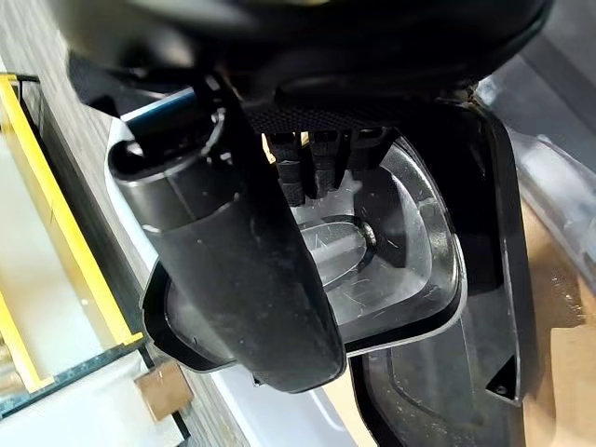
Question: the camera and the point at (253, 221) more than 3cm apart? (Y/N)
Answer: Y

Question: the camera and the point at (315, 359) more than 4.3cm apart? (Y/N)
Answer: Y

Question: the camera and the point at (142, 63) more than 10cm apart? (Y/N)
Answer: N

Question: the camera and the point at (491, 173) more than 20cm apart? (Y/N)
Answer: N

